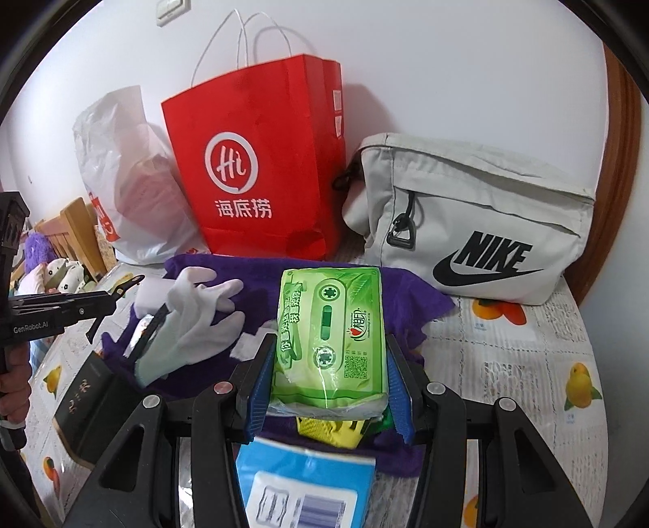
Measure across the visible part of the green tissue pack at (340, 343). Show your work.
True span ≈ 4.7 cm
Opposite edges: (277, 343), (385, 343)
Span in pixels = 385 − 277 = 108 px
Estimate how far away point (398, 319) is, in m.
0.24
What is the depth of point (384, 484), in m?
0.15
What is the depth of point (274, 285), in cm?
31.5
